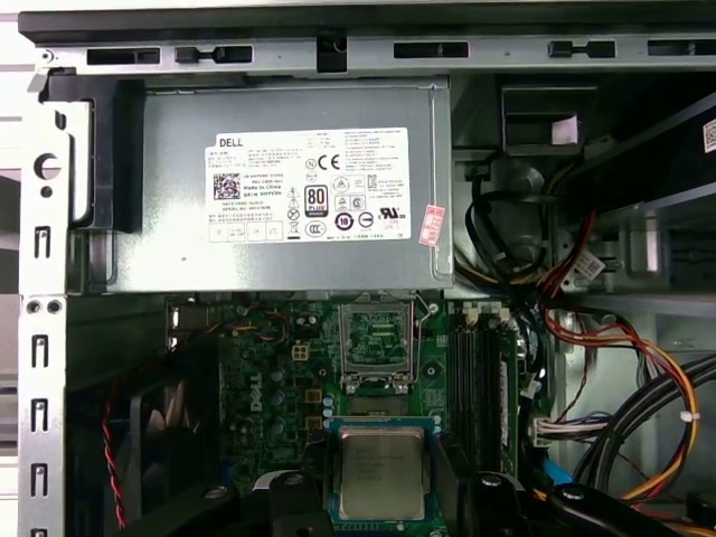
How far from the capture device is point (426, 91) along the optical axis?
16.8 cm

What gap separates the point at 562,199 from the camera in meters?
0.30

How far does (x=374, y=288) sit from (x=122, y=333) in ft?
0.39

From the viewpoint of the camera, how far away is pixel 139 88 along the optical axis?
0.17m

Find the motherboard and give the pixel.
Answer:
(281, 382)

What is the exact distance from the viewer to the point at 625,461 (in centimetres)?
31.2

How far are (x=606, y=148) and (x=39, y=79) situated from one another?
29.6 centimetres

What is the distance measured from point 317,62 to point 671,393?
0.24 meters

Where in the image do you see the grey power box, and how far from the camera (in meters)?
(169, 147), 0.168 meters

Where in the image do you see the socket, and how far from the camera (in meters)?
(375, 339), 0.305 meters

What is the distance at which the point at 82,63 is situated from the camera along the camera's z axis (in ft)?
0.53

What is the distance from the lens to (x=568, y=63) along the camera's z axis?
15.8 centimetres

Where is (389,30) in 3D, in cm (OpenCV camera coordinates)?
(1.2, -8.8, 15.8)

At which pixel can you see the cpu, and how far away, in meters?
(380, 473), 0.153 meters

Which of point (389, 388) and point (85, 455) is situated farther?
point (389, 388)

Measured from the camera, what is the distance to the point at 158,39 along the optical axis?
0.16m

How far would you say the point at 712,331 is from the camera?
27.1 centimetres

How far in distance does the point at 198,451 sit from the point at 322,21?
0.21 metres

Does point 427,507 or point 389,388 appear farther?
point 389,388

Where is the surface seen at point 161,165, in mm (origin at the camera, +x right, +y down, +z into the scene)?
(-74, -43, 168)

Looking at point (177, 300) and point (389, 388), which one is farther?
point (389, 388)
